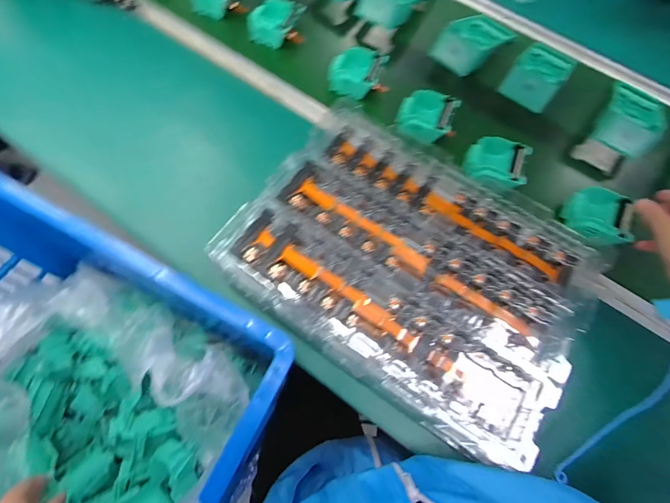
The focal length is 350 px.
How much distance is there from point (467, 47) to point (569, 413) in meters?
0.618

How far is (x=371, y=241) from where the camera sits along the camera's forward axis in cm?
42.3

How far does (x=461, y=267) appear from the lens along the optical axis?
1.363 ft

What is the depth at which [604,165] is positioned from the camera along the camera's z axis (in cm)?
57.9

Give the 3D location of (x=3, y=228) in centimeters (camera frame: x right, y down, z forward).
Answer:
(-48.7, -3.4, 51.5)

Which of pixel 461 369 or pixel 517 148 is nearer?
pixel 461 369

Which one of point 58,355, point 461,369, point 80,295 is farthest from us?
point 58,355

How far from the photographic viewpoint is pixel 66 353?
636mm

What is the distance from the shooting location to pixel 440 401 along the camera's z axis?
37.5cm

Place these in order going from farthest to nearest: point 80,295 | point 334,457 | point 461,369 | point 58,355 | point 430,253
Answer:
point 58,355 > point 80,295 > point 334,457 > point 430,253 > point 461,369

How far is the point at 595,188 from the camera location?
1.695 ft

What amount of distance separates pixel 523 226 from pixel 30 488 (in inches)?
27.23

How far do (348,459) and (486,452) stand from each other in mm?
190

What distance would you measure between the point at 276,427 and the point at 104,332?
31.5cm

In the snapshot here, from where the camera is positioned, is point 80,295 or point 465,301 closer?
point 465,301

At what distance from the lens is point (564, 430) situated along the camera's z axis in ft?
1.394

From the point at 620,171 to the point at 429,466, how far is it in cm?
58.1

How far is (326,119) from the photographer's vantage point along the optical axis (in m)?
0.548

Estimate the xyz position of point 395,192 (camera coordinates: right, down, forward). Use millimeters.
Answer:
(78, -76, 452)

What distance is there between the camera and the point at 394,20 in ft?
2.238

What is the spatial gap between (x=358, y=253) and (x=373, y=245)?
0.031m

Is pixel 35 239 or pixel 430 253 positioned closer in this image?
pixel 430 253

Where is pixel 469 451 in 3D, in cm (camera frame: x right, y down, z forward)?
(13.6, 20.2, 35.3)
